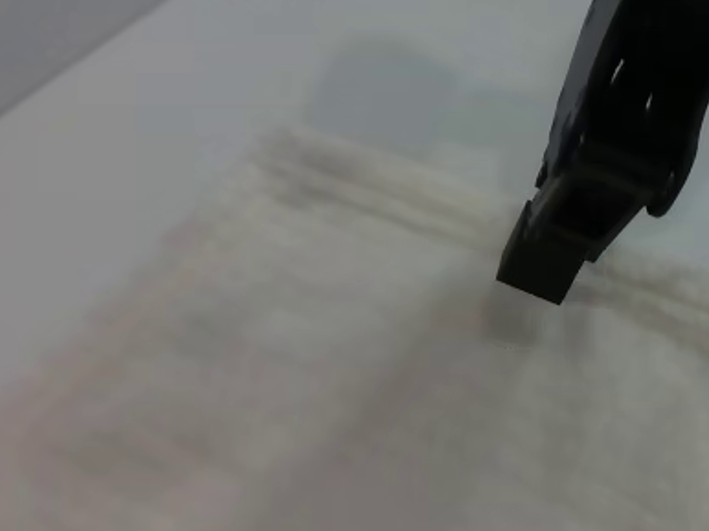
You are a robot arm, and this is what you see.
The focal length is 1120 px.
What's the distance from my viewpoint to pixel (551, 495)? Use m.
Roughly 0.270 m.
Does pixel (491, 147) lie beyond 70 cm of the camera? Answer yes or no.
No
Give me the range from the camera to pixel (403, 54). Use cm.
Pixel (403, 54) sits about 42.1 cm away.
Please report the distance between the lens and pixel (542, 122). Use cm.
Roughly 37.6 cm.
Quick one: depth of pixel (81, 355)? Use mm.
It's roughly 333 mm from the lens.
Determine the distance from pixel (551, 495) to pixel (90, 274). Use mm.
It comes to 166 mm.
